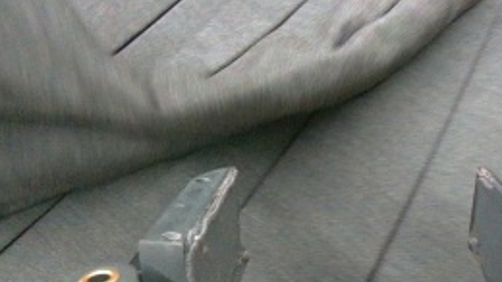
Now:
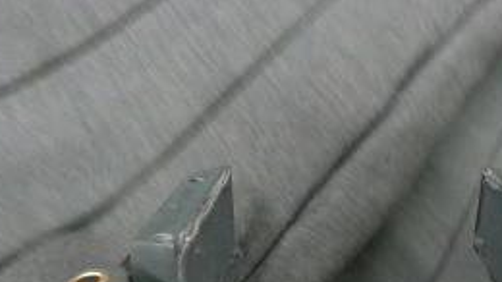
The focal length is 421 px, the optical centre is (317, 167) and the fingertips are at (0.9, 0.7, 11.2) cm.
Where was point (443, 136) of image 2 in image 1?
[391, 124]
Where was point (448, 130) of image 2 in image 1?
[397, 120]
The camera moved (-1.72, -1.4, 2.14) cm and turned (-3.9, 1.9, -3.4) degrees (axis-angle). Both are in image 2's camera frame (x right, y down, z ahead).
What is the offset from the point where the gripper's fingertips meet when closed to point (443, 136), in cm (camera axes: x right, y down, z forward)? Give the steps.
Same point in image 1: (391, 124)
Lens distortion: small
Without the rotation = (391, 124) rotated by (3.9, -1.9, 3.4) degrees = (381, 99)
Disparity in x = 381 - 443 = -62 px
Pixels from centre = 381 - 317 = 64 px
Depth = (focal length × move right - pixels from centre × move ahead) / disparity = (421 × (-1.72) - 64 × 2.14) / (-62) = (-724.12 - 136.96) / (-62) = -861.08 / (-62) = 13.9 cm
Right of the camera = (x - centre x) × depth / focal length = (443 - 317) × 13.9 / 421 = 4.2 cm
Down from the camera = (y - centre y) × depth / focal length = (136 - 167) × 13.9 / 421 = -1.0 cm
Offset = (right, down, depth) - fingertips = (4.2, -1.0, 13.9) - (0.9, 0.7, 11.2) = (3.3, -1.7, 2.7) cm
If I closed now, would that point be between the fingertips? no
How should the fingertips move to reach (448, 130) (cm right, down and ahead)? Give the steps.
Same point in image 1: (397, 120)
Lens distortion: small
Without the rotation = (397, 120) rotated by (3.9, -1.9, 3.4) degrees = (387, 96)
Disparity in x = 387 - 448 = -61 px
Pixels from centre = 387 - 317 = 70 px
Depth = (focal length × move right - pixels from centre × move ahead) / disparity = (421 × (-1.72) - 70 × 2.14) / (-61) = (-724.12 - 149.8) / (-61) = -873.92 / (-61) = 14.3 cm
Right of the camera = (x - centre x) × depth / focal length = (448 - 317) × 14.3 / 421 = 4.4 cm
Down from the camera = (y - centre y) × depth / focal length = (130 - 167) × 14.3 / 421 = -1.3 cm
Offset = (right, down, depth) - fingertips = (4.4, -1.3, 14.3) - (0.9, 0.7, 11.2) = (3.5, -2.0, 3.1) cm
If I closed now, would that point be between the fingertips? no
